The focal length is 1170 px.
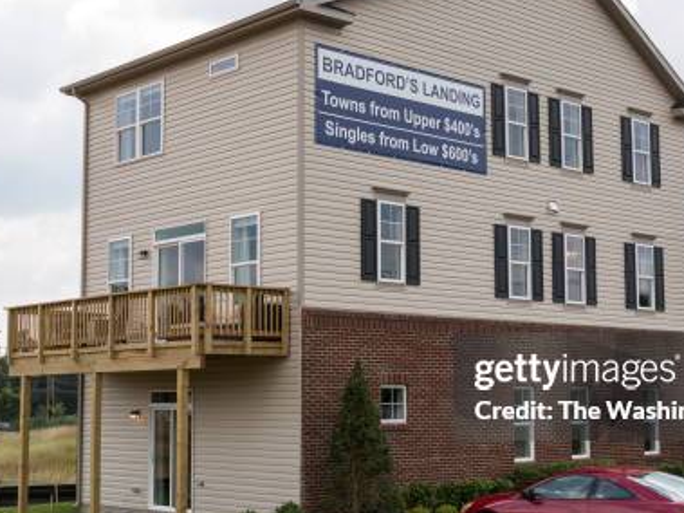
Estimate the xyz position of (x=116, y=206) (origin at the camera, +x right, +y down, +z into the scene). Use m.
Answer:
(-5.16, -1.13, 26.81)

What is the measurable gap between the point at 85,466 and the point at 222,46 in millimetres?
10216

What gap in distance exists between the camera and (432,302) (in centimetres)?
2418

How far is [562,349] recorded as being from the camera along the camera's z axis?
27.0 m

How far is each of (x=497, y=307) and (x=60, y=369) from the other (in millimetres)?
9390

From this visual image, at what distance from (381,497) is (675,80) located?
49.9ft

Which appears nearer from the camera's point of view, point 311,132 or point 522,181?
point 311,132

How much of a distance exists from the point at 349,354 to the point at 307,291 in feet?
5.01

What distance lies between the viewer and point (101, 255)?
27199 millimetres

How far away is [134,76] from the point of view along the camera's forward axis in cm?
2650

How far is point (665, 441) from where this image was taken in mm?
29703

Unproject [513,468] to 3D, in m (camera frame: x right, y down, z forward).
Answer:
(3.76, 4.65, 25.56)

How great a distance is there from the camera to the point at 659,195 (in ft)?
99.9

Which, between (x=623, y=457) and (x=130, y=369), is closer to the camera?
(x=130, y=369)

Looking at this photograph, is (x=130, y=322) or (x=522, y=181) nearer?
(x=130, y=322)

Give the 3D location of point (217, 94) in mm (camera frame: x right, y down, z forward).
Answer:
(-2571, -3336, 24204)

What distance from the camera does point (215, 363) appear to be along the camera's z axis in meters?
23.3

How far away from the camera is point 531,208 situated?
26.6 metres

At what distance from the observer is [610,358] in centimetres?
2822

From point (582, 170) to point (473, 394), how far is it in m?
6.78

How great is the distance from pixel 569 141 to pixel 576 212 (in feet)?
5.63
